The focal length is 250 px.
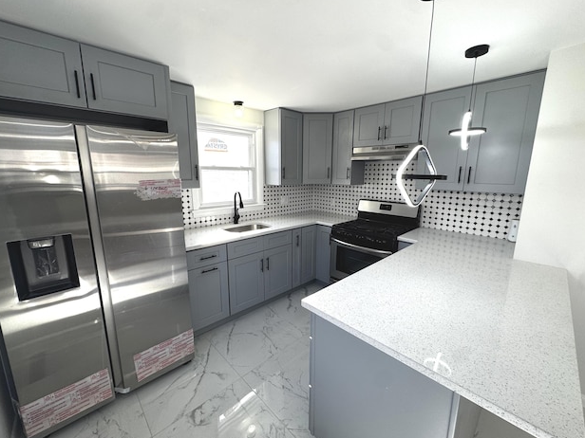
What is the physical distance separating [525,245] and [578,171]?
55 cm

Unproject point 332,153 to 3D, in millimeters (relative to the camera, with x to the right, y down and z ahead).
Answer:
(523, -863, 3195)

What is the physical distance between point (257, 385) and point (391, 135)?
2.63 metres

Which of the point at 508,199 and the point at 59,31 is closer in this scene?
the point at 59,31

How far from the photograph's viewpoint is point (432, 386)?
2.99 ft

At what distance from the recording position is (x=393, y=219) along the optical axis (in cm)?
293

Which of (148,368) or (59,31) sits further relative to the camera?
(148,368)

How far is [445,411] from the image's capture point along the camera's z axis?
890 mm

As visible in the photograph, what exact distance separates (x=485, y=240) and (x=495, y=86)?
1.32 m

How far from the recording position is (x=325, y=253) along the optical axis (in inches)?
124

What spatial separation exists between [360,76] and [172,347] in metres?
2.57

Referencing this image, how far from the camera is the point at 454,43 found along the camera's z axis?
142 centimetres

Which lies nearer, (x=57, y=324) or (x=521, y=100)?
(x=57, y=324)

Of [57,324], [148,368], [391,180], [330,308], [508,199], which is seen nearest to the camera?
[330,308]

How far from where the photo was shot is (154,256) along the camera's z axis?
170 cm

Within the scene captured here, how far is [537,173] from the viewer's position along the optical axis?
1.66 meters

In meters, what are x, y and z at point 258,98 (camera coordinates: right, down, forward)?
(-0.35, -1.25, 2.51)

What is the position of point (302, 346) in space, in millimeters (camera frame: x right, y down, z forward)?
(88, 1158, 2238)

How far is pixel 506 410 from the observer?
687mm

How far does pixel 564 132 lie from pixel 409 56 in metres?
1.08

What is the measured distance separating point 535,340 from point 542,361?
12 centimetres

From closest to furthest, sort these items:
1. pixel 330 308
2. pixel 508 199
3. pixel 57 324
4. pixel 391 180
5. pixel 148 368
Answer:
pixel 330 308, pixel 57 324, pixel 148 368, pixel 508 199, pixel 391 180

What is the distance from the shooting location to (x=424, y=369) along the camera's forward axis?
84 centimetres
